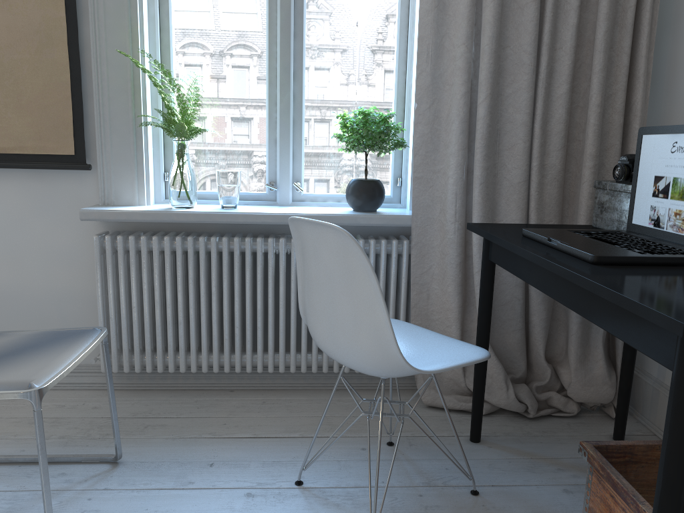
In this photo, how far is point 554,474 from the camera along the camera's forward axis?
73.6 inches

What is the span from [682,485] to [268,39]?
2.05 metres

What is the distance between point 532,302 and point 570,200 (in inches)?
16.2

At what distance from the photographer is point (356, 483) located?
1.79 meters

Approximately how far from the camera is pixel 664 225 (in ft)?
5.07

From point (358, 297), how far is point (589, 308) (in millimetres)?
516

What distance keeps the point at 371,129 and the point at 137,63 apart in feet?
2.82

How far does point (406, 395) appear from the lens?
8.02ft

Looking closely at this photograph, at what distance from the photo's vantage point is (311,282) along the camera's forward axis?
1.56m

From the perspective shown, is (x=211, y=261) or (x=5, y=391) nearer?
(x=5, y=391)

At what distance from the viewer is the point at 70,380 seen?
95.3 inches

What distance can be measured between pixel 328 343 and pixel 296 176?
1.08m

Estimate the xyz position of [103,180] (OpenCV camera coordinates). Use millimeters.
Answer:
(-920, -338, 2289)

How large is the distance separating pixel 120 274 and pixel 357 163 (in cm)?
104

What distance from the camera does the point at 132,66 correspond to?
7.28 feet

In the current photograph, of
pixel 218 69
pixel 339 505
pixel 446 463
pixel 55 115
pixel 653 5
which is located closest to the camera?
pixel 339 505

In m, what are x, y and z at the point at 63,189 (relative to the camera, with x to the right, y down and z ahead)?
(-1.08, -0.30, 2.31)

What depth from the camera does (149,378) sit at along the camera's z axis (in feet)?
8.03

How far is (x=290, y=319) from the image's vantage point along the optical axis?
232 centimetres

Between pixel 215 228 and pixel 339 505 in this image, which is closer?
pixel 339 505

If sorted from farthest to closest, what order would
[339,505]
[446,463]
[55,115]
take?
1. [55,115]
2. [446,463]
3. [339,505]

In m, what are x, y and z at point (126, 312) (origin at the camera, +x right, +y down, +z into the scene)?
(-0.83, 0.18, 2.28)

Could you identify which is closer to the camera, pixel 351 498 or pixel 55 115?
pixel 351 498
